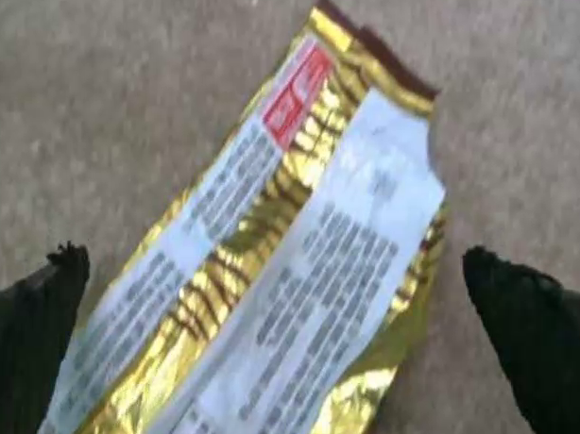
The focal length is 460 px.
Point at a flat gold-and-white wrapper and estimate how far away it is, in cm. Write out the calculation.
Position in the image: (258, 349)
Endpoints: (111, 283), (375, 412)
Size in the image = √((375 - 111)² + (412 - 283)²) = 294 px
Actual size ≈ 7.9 cm
Distance = focal length · actual size / size in the image = 460 · 7.9 / 294 = 12.4 cm
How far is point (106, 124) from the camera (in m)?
0.158
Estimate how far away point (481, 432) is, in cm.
13.4
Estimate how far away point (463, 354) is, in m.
0.143
